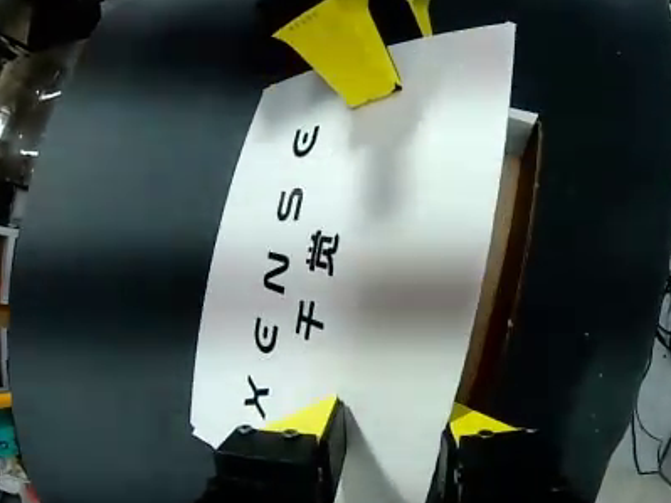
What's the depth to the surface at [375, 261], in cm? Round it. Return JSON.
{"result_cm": 10}

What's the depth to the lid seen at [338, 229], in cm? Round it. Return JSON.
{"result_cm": 11}

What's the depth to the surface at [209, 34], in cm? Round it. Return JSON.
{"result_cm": 26}

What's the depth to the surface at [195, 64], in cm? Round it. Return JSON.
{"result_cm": 26}

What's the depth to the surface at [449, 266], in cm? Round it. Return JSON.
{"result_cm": 8}

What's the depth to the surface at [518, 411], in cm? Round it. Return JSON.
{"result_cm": 15}

